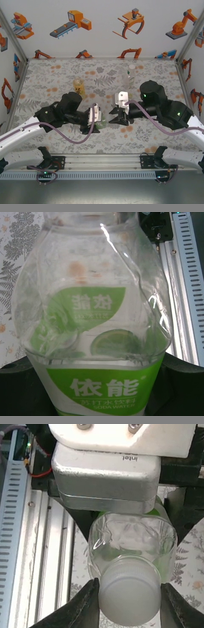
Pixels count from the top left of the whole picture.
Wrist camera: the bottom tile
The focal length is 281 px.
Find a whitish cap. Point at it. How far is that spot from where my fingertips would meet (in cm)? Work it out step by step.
Where the fingertips would meet: pixel (130, 588), depth ≈ 14.9 cm
Whitish cap: pixel (127, 592), depth ≈ 13.7 cm
Ahead = object depth - fingertip depth = 13.7 - 14.9 = -1.2 cm
Right of the fingertips ≈ -0.2 cm
Down from the fingertips ≈ 0.0 cm
Straight-line distance = √(ahead² + right² + down²) = √((-1.2)² + (-0.2)² + 0.0²) = 1.2 cm
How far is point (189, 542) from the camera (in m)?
0.516
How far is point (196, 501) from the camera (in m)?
0.164
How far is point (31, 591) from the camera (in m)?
0.458
